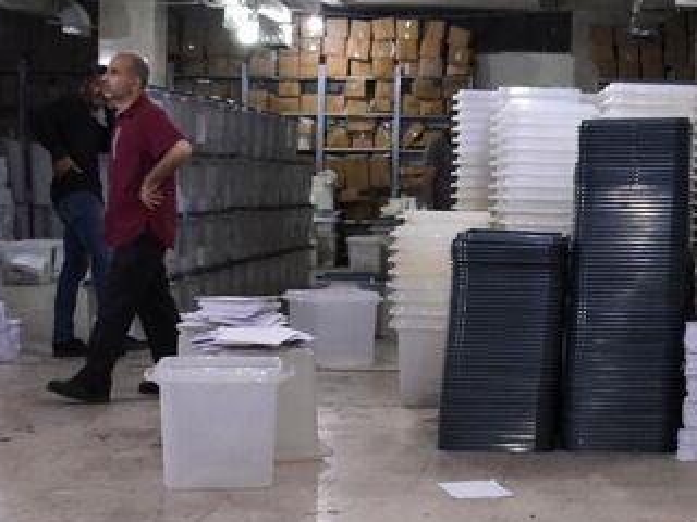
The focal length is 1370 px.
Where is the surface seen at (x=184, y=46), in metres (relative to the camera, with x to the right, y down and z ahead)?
(-1.82, -2.40, 15.55)

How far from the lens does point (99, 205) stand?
26.1 ft

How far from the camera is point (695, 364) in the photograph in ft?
17.2

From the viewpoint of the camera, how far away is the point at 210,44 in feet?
50.9

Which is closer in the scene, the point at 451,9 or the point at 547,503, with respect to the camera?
the point at 547,503

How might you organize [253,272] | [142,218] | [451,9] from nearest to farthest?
[142,218] < [253,272] < [451,9]

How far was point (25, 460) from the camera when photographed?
5.36 m

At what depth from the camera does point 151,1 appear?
1341cm

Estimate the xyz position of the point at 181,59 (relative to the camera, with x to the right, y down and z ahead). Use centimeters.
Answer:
(-183, -223, 1541)

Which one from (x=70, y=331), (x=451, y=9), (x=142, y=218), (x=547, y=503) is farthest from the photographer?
(x=451, y=9)

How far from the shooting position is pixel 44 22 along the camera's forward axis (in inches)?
681

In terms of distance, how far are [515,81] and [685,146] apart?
23.2ft

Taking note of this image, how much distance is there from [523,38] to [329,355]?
9.14 metres

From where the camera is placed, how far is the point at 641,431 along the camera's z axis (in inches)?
214

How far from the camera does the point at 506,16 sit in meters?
16.3

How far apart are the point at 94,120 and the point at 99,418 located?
2.48 metres

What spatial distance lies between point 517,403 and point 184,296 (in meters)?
3.82

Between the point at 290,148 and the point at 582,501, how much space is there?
7839 millimetres

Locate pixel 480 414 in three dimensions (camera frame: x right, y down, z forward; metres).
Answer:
(0.53, 0.61, 5.48)

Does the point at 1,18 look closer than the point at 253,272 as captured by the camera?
No

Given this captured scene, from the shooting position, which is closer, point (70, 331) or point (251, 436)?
point (251, 436)

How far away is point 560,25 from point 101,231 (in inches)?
377

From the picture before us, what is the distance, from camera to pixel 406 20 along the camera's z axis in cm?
1516
